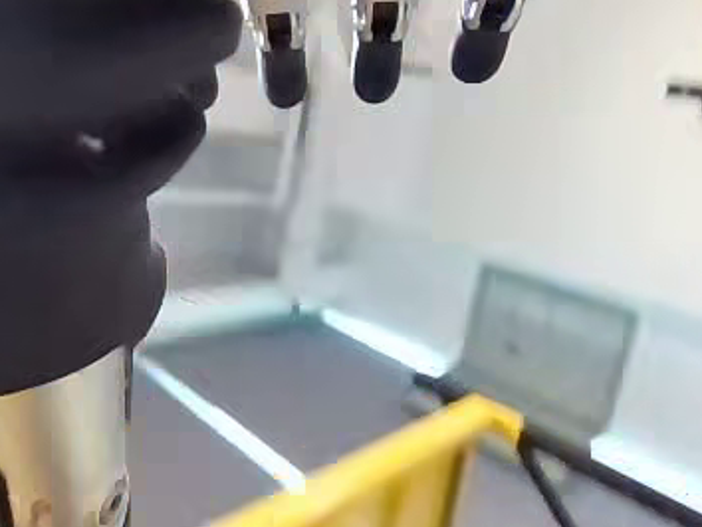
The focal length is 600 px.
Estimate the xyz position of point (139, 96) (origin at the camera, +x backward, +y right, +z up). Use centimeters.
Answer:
(-5.0, -1.8, 1.5)

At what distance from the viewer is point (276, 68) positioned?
194mm

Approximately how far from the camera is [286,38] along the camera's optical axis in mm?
176

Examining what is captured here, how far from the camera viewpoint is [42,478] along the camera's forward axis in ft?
0.211

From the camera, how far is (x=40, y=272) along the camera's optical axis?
0.052m

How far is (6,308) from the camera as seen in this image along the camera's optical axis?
0.053 m

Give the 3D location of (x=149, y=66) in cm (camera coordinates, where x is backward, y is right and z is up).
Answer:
(-4.9, -1.7, 1.7)

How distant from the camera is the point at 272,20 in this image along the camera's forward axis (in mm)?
162

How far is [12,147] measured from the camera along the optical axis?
0.148 ft

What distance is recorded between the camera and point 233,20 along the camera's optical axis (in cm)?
6.2

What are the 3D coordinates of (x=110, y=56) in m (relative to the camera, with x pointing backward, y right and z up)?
(-0.045, -0.019, 0.016)

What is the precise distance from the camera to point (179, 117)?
58mm

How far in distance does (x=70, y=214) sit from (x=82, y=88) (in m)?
0.011
